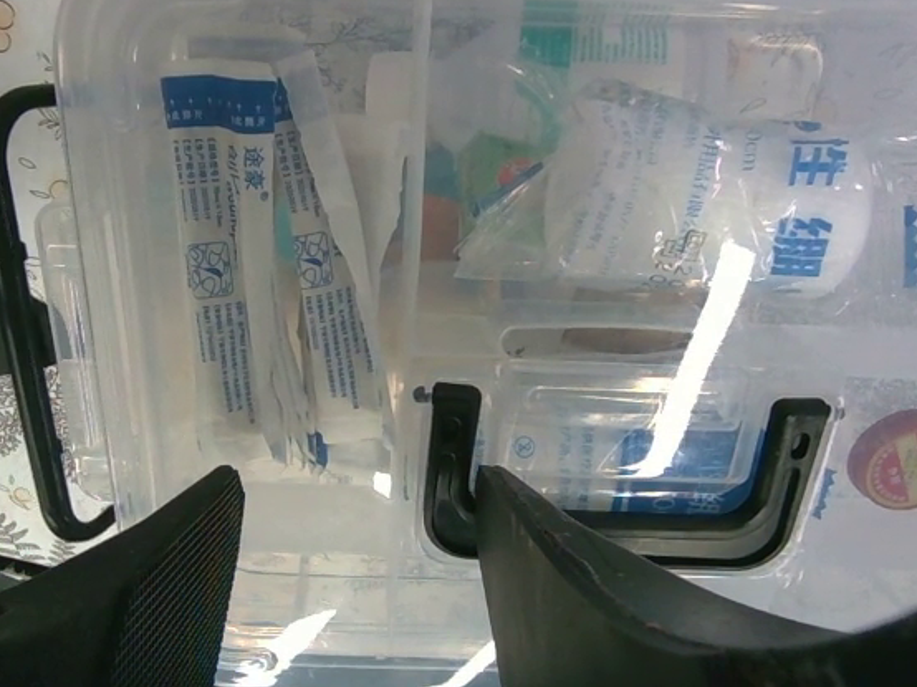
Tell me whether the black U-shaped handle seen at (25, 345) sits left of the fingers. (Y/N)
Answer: Y
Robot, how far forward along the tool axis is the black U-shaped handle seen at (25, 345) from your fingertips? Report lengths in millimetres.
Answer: About 26mm
